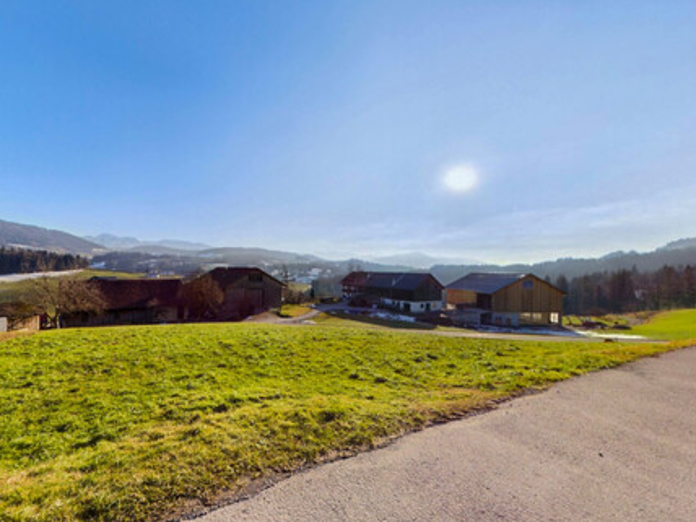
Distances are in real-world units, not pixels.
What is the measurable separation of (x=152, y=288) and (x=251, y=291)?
14634 millimetres

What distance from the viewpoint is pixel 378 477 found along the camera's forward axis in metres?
5.46

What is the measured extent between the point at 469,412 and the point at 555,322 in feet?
203

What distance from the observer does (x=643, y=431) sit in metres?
8.39

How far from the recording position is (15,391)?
305 inches

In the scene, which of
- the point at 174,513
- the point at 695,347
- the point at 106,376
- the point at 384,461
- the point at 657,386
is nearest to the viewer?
the point at 174,513

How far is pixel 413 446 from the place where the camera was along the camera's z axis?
21.7 feet

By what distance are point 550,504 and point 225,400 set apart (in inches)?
273

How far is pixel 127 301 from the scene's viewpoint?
37161 millimetres

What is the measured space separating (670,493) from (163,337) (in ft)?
59.5

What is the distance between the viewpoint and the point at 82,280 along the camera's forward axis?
3346 centimetres

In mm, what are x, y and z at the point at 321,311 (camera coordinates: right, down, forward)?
(-5722, 8970, 54932)

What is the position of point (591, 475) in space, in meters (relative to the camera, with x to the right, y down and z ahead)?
(3.86, 3.64, 6.27)

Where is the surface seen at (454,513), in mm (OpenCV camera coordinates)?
(1344, 3518, 4780)

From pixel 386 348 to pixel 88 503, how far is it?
14.3 m

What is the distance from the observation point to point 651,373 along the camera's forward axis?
13.7 meters

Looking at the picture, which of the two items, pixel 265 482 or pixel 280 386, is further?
pixel 280 386

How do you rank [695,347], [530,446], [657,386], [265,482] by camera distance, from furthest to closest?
[695,347] → [657,386] → [530,446] → [265,482]

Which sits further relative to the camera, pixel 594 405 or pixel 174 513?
pixel 594 405

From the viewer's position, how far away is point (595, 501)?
18.1 feet

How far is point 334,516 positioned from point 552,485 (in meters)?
3.61

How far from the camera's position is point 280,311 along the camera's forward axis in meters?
50.4
